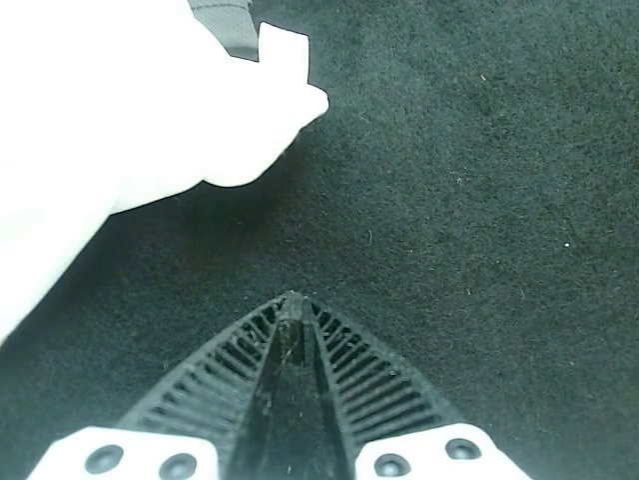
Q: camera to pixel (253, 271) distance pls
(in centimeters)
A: 14.7 cm.
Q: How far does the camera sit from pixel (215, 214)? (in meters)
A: 0.150 m.
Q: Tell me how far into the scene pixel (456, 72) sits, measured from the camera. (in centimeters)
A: 15.7 cm.
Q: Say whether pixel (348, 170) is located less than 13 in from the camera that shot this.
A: Yes.
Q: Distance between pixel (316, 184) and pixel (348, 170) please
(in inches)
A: 0.5 in.
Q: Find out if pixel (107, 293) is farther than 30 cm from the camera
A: No.
